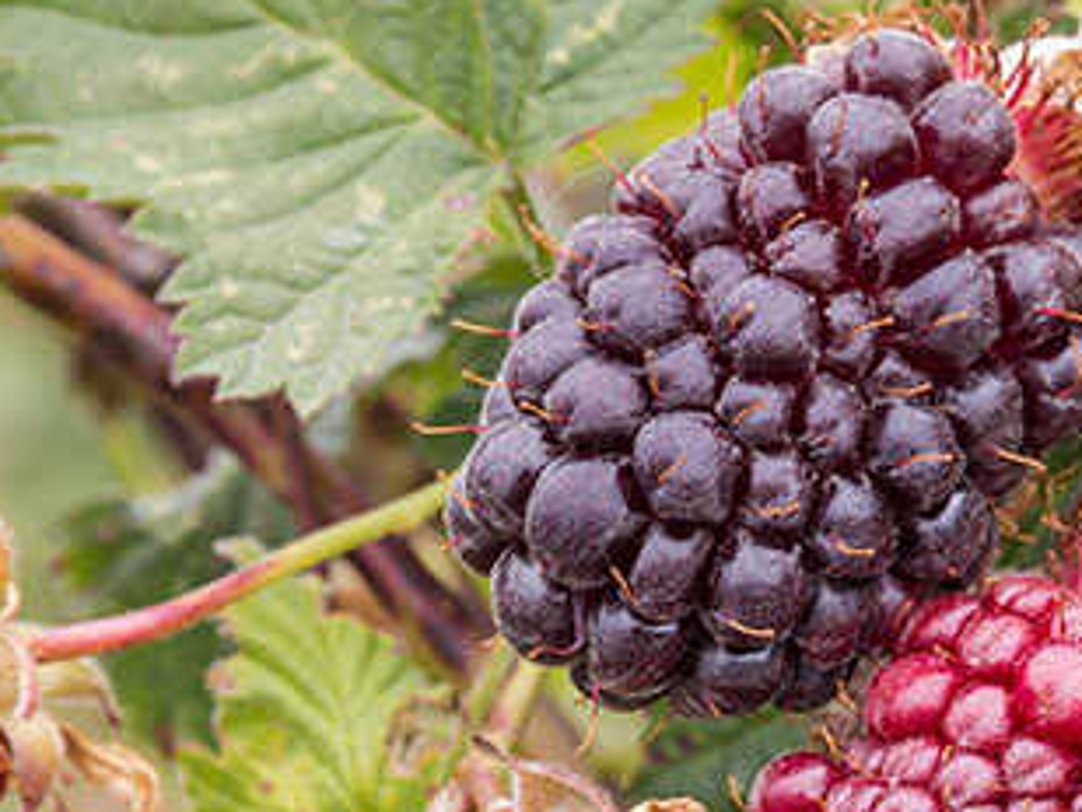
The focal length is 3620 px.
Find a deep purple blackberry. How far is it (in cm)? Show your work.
Pixel: (786, 386)
Edge pixels: (541, 659), (1031, 106)
Size in the image = sqrt((1031 - 541)^2 + (659 - 106)^2) = 739 px
True size: about 3.2 cm
Distance = focal length * true size / size in the image = 3620 * 3.2 / 739 = 15.7 cm
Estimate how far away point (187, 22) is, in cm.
20.8
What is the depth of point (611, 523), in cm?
15.7
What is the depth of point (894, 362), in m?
0.16
